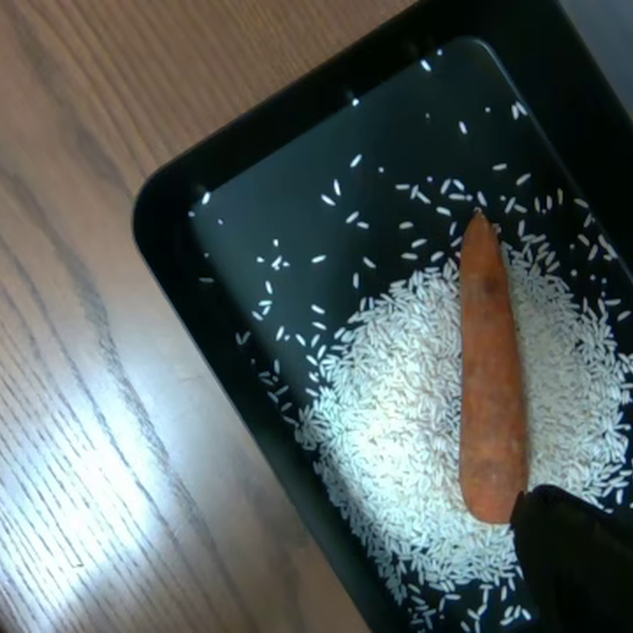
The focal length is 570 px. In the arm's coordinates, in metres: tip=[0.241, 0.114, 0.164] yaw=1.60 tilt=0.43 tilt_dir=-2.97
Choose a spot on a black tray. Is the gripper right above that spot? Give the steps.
Black tray: at (268, 178)
Where the gripper would land: (265, 380)
Error right in the image: about 0.001 m
Error up in the image: about 0.092 m
Image right, in the arm's axes = (cos(yaw), sin(yaw)) = (cos(1.60), sin(1.60)) = (-0.029, 1.000)
Image up, in the arm's axes = (-sin(yaw), cos(yaw)) = (-1.000, -0.029)
Move = error right * image right + error up * image up = 0.001 * (-0.029, 1.000) + 0.092 * (-1.000, -0.029) = (-0.092, -0.002) m
Target = tip + move = (0.241, 0.114) + (-0.092, -0.002) = (0.149, 0.112) m
Distance to move = sqrt((-0.092)^2 + (-0.002)^2) = 0.092 m
Lined up (within 0.02 m)? 0.092 >= 0.02, so no
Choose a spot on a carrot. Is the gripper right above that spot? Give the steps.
Carrot: at (494, 421)
Where the gripper would land: (265, 380)
Error right in the image: about 0.095 m
Error up in the image: about -0.013 m
Image right, in the arm's axes = (cos(yaw), sin(yaw)) = (cos(1.60), sin(1.60)) = (-0.029, 1.000)
Image up, in the arm's axes = (-sin(yaw), cos(yaw)) = (-1.000, -0.029)
Move = error right * image right + error up * image up = 0.095 * (-0.029, 1.000) + (-0.013) * (-1.000, -0.029) = (0.010, 0.095) m
Target = tip + move = (0.241, 0.114) + (0.010, 0.095) = (0.251, 0.209) m
Distance to move = sqrt(0.010^2 + 0.095^2) = 0.096 m
Lined up (within 0.02 m)? 0.096 >= 0.02, so no
